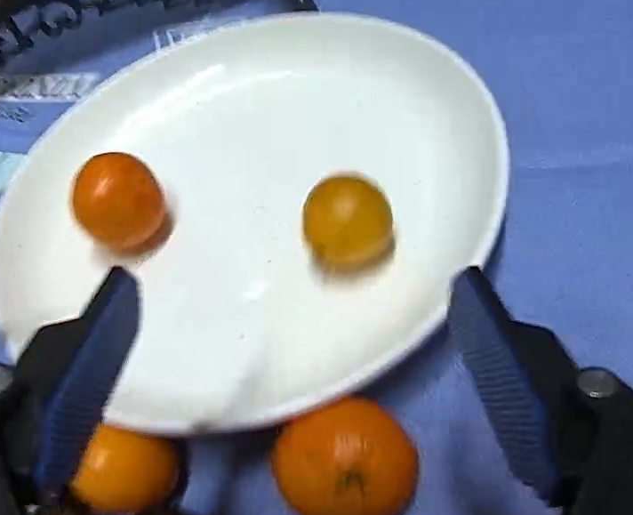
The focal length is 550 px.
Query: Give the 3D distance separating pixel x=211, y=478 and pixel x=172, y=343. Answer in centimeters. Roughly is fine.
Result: Approx. 6cm.
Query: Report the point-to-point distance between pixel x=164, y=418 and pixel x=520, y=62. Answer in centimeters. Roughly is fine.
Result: Approx. 27cm.
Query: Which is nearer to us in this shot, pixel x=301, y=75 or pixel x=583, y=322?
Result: Pixel x=583, y=322.
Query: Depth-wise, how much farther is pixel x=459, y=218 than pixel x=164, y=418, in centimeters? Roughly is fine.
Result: Approx. 4cm.
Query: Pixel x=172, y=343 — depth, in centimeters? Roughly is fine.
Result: Approx. 22cm.
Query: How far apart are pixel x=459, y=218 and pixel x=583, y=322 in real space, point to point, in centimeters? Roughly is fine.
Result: Approx. 7cm.
